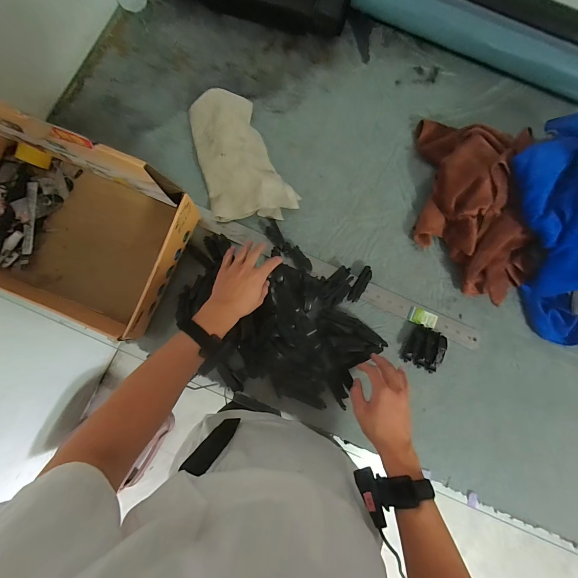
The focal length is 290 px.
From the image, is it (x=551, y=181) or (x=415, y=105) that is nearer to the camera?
(x=551, y=181)

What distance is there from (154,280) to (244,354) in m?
0.21

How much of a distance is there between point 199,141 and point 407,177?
18.51 inches

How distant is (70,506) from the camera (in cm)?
23.9

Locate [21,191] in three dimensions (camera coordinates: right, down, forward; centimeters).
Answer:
(-55.6, -20.2, 61.4)

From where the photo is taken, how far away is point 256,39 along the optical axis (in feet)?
2.45

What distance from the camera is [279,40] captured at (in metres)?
0.75

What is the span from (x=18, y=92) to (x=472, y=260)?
3.315 feet

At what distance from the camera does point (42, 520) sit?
221 mm

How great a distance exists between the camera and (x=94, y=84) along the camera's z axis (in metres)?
0.70

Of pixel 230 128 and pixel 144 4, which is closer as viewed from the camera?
pixel 230 128

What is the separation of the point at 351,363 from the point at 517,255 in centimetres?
40.2

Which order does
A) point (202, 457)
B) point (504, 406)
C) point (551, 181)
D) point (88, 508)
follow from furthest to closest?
point (504, 406), point (551, 181), point (202, 457), point (88, 508)

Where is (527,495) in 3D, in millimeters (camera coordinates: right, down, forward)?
(471, 408, 584)

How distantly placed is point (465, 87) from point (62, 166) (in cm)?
94.2

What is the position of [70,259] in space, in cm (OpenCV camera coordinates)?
(-46.6, -6.4, 62.9)

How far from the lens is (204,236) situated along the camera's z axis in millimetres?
615

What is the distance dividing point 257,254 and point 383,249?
0.940 feet

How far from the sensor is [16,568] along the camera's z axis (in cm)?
18.6

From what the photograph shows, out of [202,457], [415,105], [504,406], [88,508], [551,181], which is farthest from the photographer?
[415,105]

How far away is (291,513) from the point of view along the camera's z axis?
32.3 centimetres

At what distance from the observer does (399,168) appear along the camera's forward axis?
68.1 cm

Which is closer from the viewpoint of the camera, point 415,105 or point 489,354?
point 489,354
